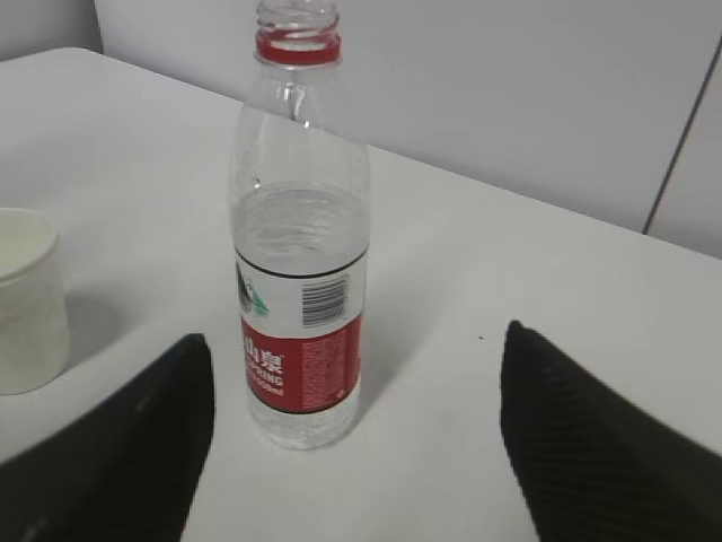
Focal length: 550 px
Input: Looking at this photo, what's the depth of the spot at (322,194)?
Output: Around 217 mm
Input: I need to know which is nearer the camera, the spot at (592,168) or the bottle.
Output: The bottle
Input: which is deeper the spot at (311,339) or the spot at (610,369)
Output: The spot at (610,369)
